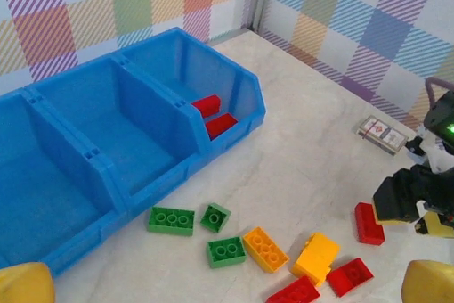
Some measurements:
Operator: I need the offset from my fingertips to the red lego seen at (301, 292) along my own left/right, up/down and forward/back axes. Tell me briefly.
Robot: About 10.0 cm right, 29.1 cm down and 25.4 cm forward.
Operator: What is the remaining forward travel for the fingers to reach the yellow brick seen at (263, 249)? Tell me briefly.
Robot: I'd say 31.2 cm.
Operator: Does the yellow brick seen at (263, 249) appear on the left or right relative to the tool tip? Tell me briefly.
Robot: Should be right.
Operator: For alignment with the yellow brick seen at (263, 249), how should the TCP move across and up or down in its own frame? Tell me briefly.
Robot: Move 5.5 cm right and 27.1 cm down.
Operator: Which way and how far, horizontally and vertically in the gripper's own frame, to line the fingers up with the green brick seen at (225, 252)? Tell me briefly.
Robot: Shift 0.2 cm right and 26.1 cm down.
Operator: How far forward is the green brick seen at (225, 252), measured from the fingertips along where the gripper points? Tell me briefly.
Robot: Roughly 29.6 cm ahead of the tips.
